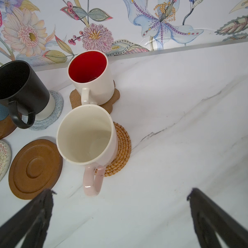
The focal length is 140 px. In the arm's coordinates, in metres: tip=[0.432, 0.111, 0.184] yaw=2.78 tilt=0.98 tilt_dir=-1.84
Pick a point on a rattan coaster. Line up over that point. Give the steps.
Rattan coaster: at (123, 146)
Going straight down, the gripper lands at: (134, 201)
Offset right in the picture ≈ -0.018 m
Offset up in the picture ≈ 0.089 m
Picture right, in the arm's axes = (cos(yaw), sin(yaw)) = (cos(2.78), sin(2.78)) = (-0.935, 0.354)
Picture up, in the arm's axes = (-sin(yaw), cos(yaw)) = (-0.354, -0.935)
Move = offset right × picture right + offset up × picture up = -0.018 × (-0.935, 0.354) + 0.089 × (-0.354, -0.935) = (-0.015, -0.090) m
Goal = tip + move = (0.432, 0.111) + (-0.015, -0.090) = (0.417, 0.021) m
Length of the move = √((-0.015)² + (-0.090)²) = 0.091 m
Lined up before moving (within 0.02 m)? 0.091 ≥ 0.02, so no
